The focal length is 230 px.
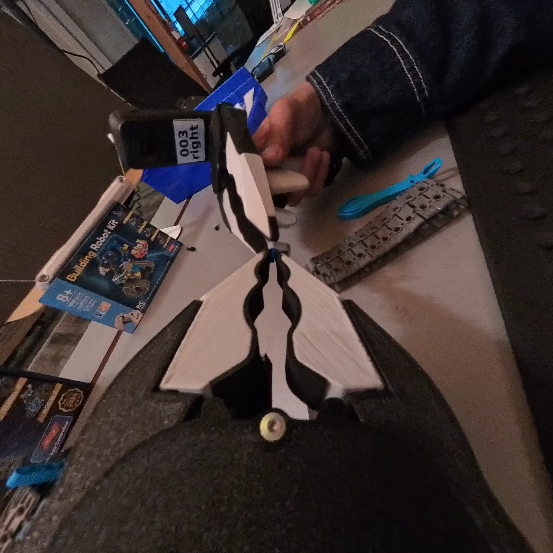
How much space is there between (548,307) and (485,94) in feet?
0.693

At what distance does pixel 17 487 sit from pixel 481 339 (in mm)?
313

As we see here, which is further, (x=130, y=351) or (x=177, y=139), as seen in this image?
(x=130, y=351)

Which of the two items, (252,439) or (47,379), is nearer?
(252,439)

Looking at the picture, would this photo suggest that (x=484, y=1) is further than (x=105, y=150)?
No

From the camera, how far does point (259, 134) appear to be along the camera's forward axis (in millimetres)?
207

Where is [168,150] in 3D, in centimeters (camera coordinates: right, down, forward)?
(-10.2, -11.8, 21.8)

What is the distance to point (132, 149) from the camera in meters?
0.200

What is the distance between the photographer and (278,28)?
1.088m

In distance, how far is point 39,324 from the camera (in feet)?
9.941

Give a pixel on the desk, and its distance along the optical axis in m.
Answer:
[424,314], 0.168 m

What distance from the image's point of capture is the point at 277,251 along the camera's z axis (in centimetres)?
14.5

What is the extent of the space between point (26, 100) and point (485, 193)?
60.1 centimetres

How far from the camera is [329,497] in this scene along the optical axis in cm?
4.2

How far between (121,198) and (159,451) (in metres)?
0.468

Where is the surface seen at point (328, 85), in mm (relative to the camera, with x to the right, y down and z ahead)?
(48, -175, 212)

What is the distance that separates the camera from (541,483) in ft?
0.352

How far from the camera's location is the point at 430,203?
7.36 inches
